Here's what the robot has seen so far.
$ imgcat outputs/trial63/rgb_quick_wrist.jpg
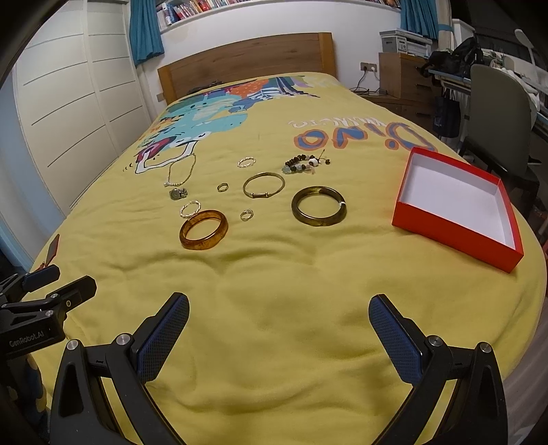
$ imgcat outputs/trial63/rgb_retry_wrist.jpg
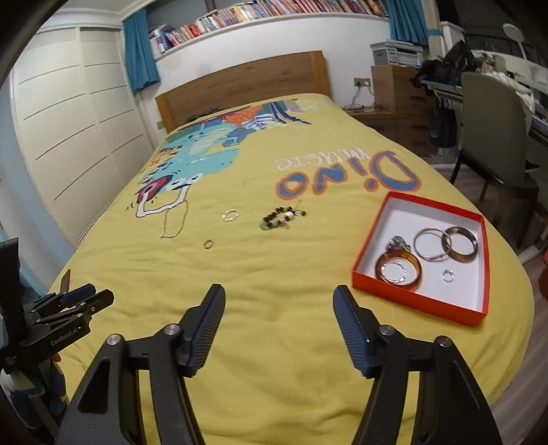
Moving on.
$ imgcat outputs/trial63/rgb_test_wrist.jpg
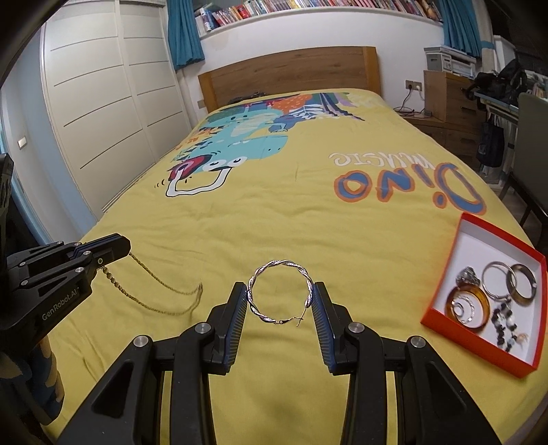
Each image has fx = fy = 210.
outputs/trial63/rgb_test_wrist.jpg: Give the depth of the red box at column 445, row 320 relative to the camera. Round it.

6 in

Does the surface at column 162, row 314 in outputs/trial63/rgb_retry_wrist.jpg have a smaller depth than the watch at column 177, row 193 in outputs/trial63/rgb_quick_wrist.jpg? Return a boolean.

True

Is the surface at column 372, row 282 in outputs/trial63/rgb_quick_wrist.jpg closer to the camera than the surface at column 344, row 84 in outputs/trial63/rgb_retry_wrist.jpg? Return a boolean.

True

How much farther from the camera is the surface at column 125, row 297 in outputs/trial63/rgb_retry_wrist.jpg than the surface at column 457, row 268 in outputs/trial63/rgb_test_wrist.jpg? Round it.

5 in

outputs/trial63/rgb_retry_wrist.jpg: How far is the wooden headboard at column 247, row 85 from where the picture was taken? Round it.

58 in

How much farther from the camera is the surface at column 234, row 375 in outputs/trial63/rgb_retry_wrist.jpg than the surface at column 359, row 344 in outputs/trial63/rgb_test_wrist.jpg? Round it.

6 in

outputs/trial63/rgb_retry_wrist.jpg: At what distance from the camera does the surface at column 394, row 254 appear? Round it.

11 in

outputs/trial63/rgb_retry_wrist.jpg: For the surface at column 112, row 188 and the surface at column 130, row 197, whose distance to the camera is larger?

The surface at column 112, row 188

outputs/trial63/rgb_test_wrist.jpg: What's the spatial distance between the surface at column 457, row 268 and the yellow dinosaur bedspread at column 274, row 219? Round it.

12 in

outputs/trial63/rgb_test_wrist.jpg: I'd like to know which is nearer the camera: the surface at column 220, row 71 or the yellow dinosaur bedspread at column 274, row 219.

The yellow dinosaur bedspread at column 274, row 219

